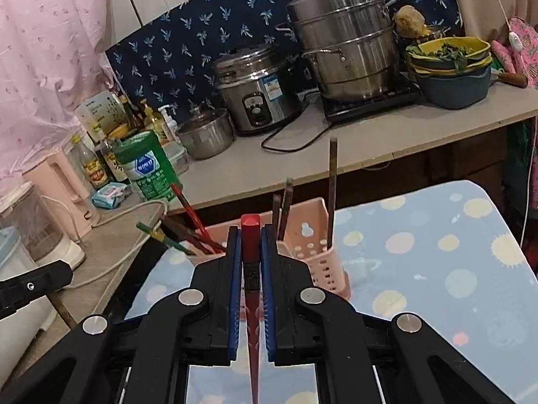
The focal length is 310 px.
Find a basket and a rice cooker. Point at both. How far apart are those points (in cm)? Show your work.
Basket: pixel (304, 242), depth ≈ 41.6 cm
Rice cooker: pixel (257, 88), depth ≈ 92.3 cm
Offset across the image ≈ 33.4 cm
Depth offset = 92.3 - 41.6 = 50.7 cm
Distance = sqrt(offset across the image^2 + depth offset^2) = sqrt(33.4^2 + 50.7^2) = 60.7 cm
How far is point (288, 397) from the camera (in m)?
0.287
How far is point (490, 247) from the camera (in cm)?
33.6
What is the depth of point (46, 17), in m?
0.886
